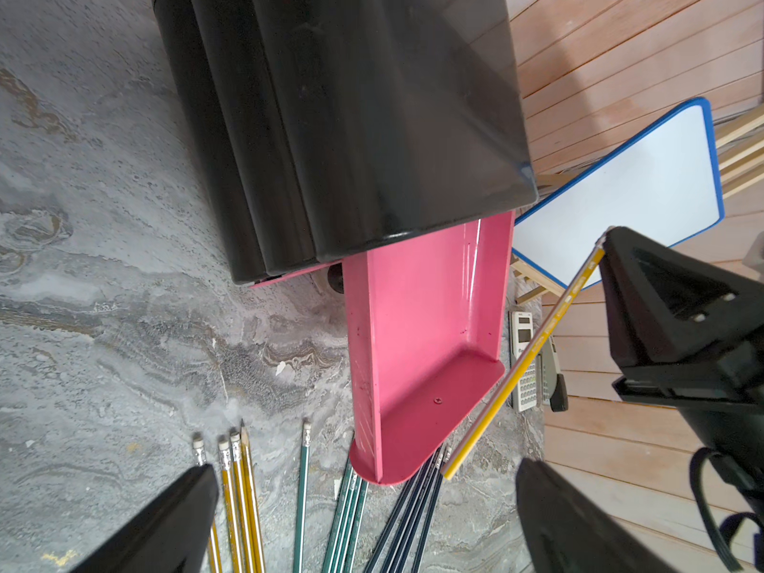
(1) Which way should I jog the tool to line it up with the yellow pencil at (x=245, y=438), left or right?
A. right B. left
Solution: B. left
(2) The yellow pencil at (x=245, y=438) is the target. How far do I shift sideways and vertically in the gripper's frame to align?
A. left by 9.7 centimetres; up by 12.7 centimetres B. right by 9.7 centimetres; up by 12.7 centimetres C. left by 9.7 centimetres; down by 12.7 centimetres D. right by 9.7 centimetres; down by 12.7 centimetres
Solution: C. left by 9.7 centimetres; down by 12.7 centimetres
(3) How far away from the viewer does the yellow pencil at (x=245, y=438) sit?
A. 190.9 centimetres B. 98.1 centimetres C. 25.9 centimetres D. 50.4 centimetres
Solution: C. 25.9 centimetres
